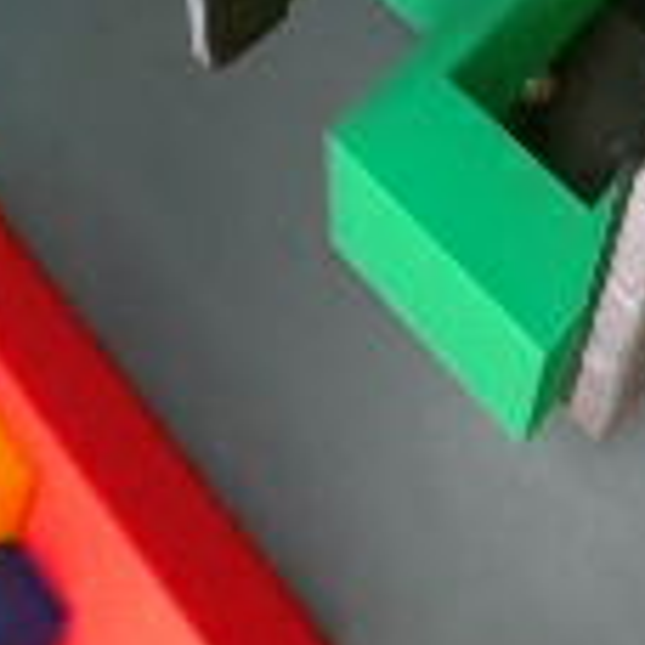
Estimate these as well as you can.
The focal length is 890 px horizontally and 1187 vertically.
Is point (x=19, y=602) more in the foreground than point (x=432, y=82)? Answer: no
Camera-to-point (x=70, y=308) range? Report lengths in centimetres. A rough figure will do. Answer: Around 36 centimeters.
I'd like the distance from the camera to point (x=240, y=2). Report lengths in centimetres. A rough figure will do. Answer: Somewhere near 17 centimeters.
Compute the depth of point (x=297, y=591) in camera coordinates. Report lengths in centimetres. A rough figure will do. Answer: Roughly 30 centimeters from the viewpoint.
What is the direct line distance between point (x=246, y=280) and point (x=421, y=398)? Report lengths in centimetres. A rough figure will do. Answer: Approximately 7 centimeters.
